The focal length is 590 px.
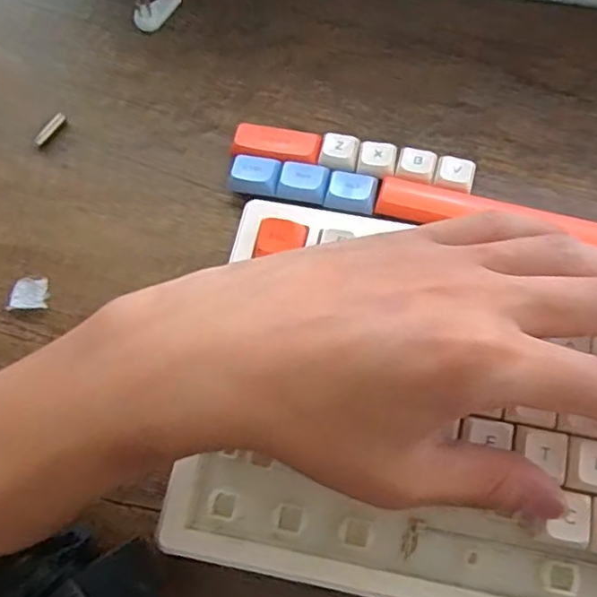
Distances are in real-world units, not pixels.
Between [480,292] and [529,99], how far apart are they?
16.9 cm

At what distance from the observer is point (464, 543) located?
20.5 centimetres

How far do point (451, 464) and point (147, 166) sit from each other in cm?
20.1

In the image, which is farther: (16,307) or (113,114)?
(113,114)

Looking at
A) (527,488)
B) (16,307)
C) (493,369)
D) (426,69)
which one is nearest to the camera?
(493,369)

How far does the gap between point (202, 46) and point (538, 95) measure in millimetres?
178

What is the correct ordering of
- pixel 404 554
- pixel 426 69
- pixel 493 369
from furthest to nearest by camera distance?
pixel 426 69, pixel 404 554, pixel 493 369

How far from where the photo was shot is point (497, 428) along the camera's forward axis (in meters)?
0.20

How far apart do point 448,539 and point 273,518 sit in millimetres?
62

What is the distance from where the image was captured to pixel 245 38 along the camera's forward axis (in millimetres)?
320

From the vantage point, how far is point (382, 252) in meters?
0.18

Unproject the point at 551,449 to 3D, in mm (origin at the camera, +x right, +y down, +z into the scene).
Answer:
(88, 52, 201)

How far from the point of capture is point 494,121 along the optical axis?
0.28m

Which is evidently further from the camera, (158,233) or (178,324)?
(158,233)

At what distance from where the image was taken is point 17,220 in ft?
0.94

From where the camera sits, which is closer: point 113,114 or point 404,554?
point 404,554

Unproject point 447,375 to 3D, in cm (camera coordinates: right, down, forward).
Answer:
(3.9, 2.0, 15.3)

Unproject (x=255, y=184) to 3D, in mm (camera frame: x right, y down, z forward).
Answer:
(-19, -52, 270)

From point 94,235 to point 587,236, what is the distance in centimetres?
22.2

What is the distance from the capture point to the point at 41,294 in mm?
268

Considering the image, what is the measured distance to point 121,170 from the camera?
0.956 ft

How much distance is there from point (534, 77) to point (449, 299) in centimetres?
18.9

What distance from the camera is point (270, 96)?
0.30 m
